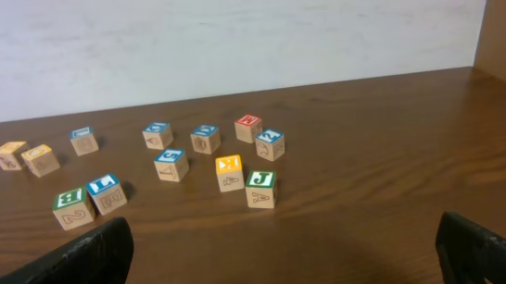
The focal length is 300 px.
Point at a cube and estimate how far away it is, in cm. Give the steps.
Pixel: (74, 213)
Edges: (67, 191), (78, 225)
Size in the image = sqrt((78 - 67)^2 + (225 - 191)^2) = 36 px
True size: about 4.0 cm
Depth = focal length * true size / size in the image = 300 * 4.0 / 36 = 33.3 cm
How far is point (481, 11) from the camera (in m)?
0.62
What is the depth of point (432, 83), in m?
0.59
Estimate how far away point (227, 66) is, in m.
0.59
